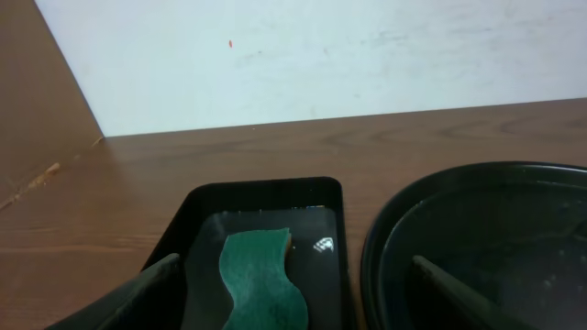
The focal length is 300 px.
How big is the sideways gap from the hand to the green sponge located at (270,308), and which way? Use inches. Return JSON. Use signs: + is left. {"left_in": 0.8}
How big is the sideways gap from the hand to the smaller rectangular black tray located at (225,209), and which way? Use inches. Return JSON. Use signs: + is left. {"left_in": 3.6}
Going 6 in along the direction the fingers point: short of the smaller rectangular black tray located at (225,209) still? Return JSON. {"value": true}
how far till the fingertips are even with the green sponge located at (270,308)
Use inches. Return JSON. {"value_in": 3.5}
